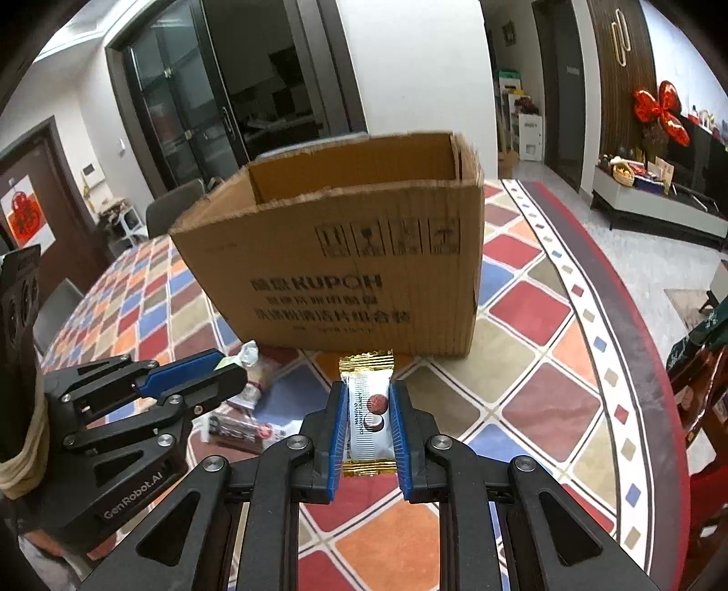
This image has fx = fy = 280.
Which one is more distant from the lens: the candy at column 248, row 353 or the tabletop at column 546, row 318? Use a full sentence.

Seen from the camera, of the candy at column 248, row 353 and the tabletop at column 546, row 318 the further one is the tabletop.

What is the direct line distance between the cardboard box at column 346, row 268 and the candy at column 248, row 353? Roughly is fine. Use a full sentence.

The distance from the cardboard box at column 346, row 268 to the candy at column 248, row 353 is 8 cm.

Guess how far the white snack packet at column 367, row 414 is from the lens. Roughly is fine. Use a full sentence.

The estimated depth of the white snack packet at column 367, row 414 from the camera is 12 cm.

